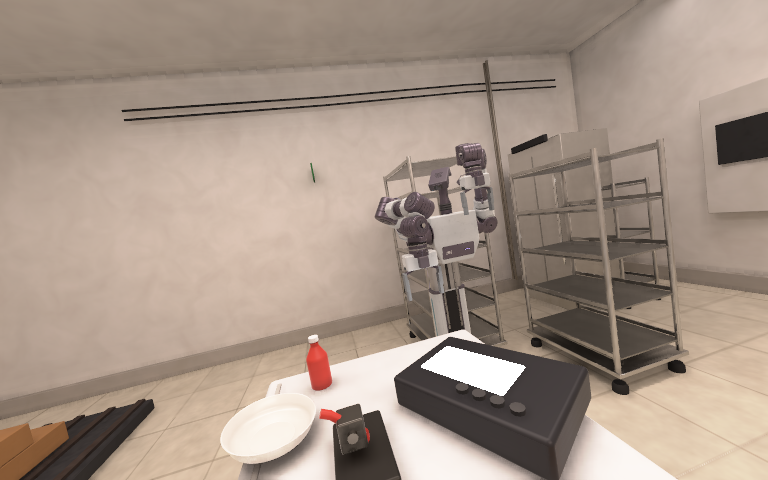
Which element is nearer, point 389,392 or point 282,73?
point 389,392

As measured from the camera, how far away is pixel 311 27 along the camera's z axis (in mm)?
2891

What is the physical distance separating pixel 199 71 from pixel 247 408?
12.802 feet

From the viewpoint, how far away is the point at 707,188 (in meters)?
3.01

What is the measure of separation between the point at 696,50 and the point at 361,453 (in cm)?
486.1

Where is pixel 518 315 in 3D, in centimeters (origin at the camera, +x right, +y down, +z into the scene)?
(158.6, 89.0, 331.6)

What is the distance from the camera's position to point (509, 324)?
3123mm

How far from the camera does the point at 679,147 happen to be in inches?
130.15

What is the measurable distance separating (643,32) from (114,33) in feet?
18.76

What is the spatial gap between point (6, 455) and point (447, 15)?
199.89 inches

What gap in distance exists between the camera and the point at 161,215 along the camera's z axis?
3.28 m

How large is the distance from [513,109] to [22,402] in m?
6.97

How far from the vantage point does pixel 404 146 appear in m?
3.88

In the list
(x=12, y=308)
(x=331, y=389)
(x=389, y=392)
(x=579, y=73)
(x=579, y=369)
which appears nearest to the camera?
(x=579, y=369)

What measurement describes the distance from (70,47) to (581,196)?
521.3 cm

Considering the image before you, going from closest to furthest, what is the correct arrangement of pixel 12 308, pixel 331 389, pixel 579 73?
pixel 331 389
pixel 12 308
pixel 579 73

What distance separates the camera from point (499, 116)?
164.35 inches

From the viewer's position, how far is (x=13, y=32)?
7.717ft

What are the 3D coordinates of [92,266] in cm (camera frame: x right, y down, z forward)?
(-327.3, 29.8, 315.7)

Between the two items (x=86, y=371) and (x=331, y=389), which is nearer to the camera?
(x=331, y=389)

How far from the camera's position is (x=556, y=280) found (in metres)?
2.59

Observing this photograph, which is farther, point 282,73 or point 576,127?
point 576,127

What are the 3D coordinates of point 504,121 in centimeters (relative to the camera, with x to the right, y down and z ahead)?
(179.8, -176.8, 419.5)
